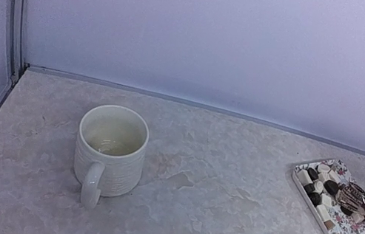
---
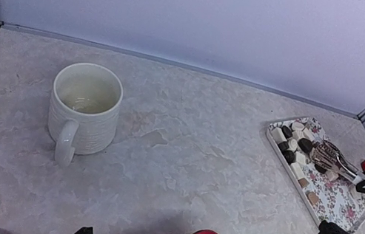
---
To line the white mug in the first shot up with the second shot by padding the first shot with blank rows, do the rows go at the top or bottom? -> Bottom
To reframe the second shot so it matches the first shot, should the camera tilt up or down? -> Up
